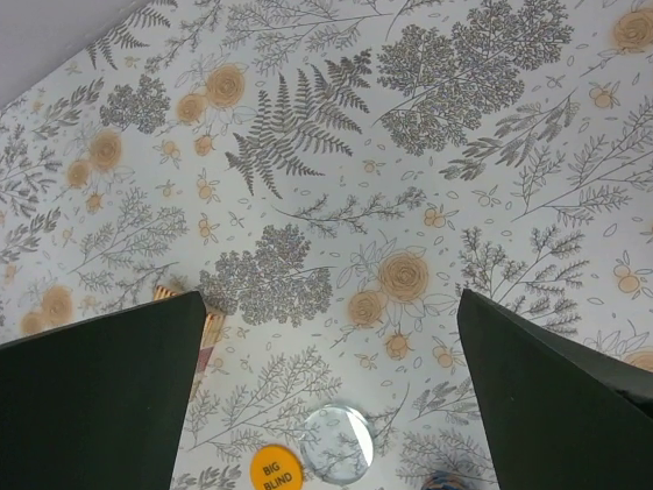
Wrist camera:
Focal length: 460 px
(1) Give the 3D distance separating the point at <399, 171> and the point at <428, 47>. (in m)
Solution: approx. 0.102 m
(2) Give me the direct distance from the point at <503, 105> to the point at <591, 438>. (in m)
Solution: approx. 0.311 m
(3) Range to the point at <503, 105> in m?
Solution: approx. 0.342 m
